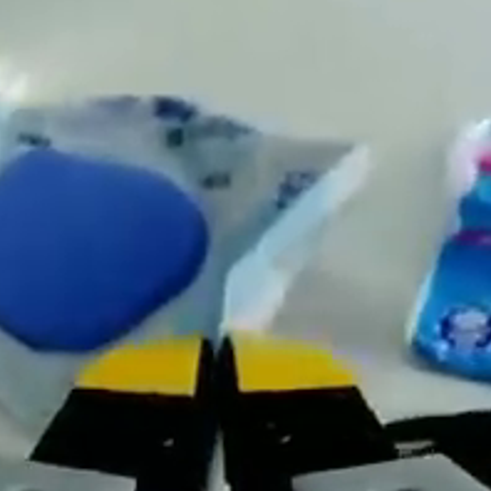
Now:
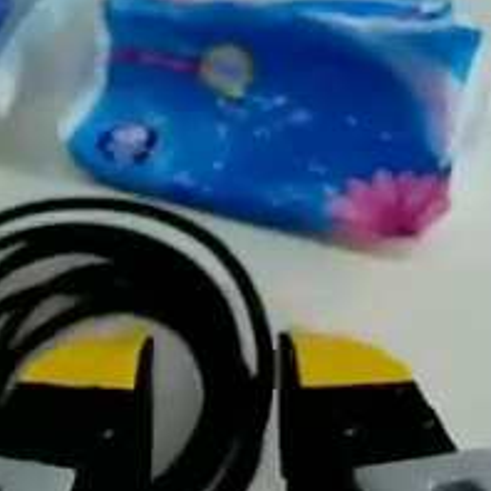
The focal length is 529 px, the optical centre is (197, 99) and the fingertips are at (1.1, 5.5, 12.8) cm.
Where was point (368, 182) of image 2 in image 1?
out of view
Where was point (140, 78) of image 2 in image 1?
[475, 260]
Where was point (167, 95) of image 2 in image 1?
out of view
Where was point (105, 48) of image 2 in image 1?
[452, 232]
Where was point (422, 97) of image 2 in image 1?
out of view
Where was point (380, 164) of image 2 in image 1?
out of view
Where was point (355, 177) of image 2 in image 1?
out of view
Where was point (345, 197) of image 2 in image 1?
out of view
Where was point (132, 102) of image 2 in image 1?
[469, 285]
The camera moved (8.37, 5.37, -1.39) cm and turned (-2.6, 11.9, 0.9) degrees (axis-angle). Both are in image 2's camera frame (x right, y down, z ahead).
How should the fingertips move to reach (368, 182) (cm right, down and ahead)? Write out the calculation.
Match in image 1: out of view, so can't triangulate
Depth by eye ≈ 15.4 cm
Right of the camera ≈ 5.2 cm
Down from the camera ≈ 2.5 cm
Offset = (right, down, depth) - fingertips = (5.2, 2.5, 15.4) - (1.1, 5.5, 12.8) = (4.1, -3.0, 2.6) cm
Would the fingertips close on that exact spot? no
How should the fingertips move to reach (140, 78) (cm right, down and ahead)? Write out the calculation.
Match in image 1: (475, 260)
Lens distortion: too large to triangulate
Depth by eye ≈ 19.2 cm
Right of the camera = (x - centre x) · depth / focal length = (140 - 197) · 19.2 / 529 = -2.1 cm
Down from the camera = (y - centre y) · depth / focal length = (78 - 99) · 19.2 / 529 = -0.8 cm
Offset = (right, down, depth) - fingertips = (-2.1, -0.8, 19.2) - (1.1, 5.5, 12.8) = (-3.2, -6.3, 6.4) cm
Would the fingertips close on that exact spot? no
